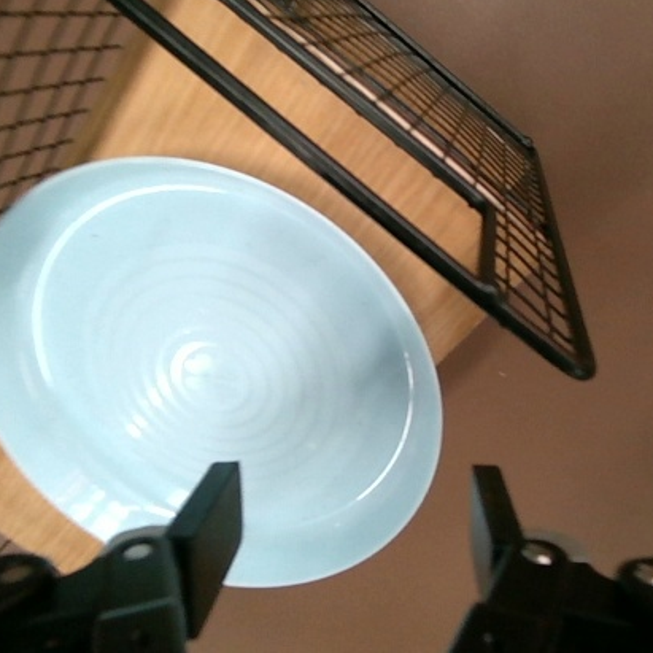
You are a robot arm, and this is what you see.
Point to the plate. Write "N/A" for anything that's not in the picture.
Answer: 193,369
